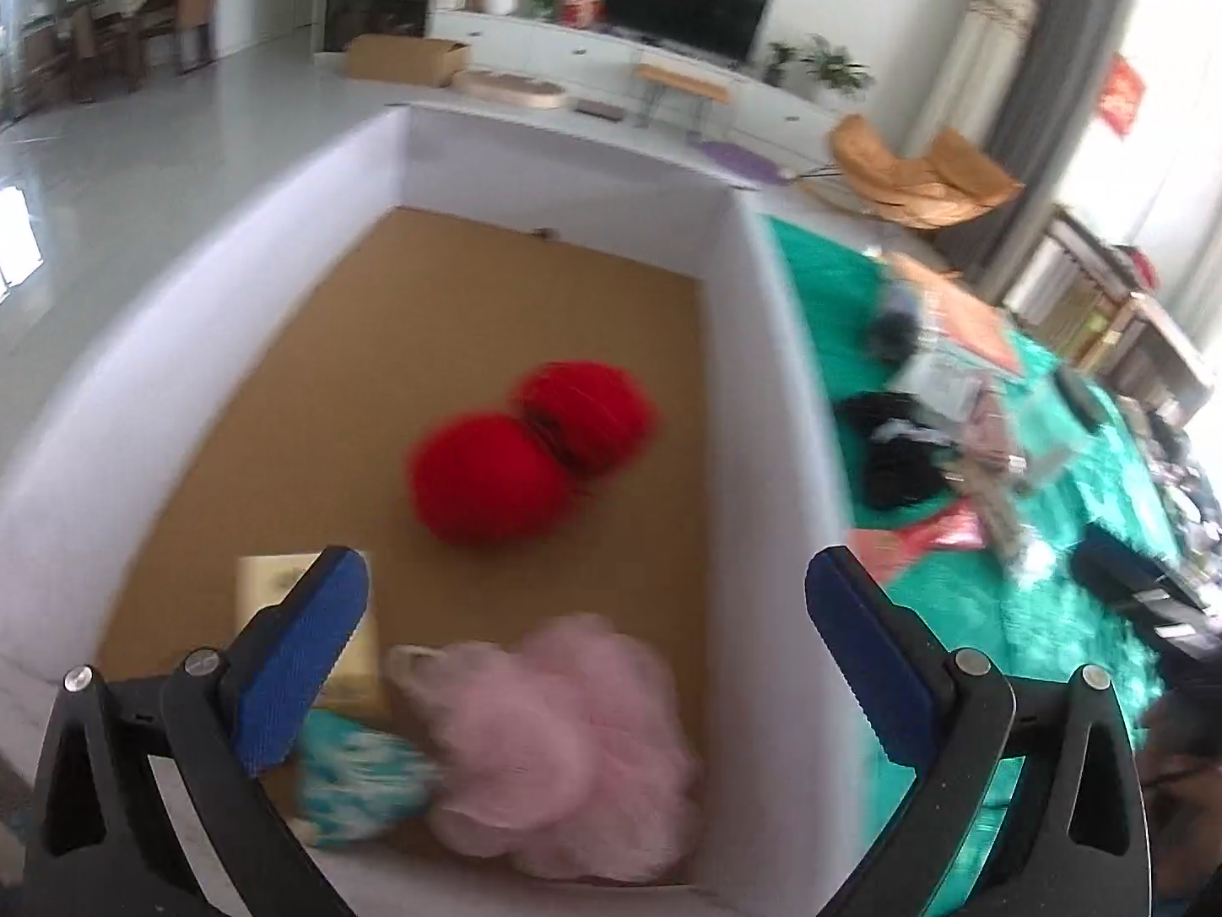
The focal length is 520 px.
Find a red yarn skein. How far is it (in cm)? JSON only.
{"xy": [484, 480], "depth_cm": 19.8}
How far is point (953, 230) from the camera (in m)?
2.23
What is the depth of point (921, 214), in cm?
163.6
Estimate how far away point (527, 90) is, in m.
2.29
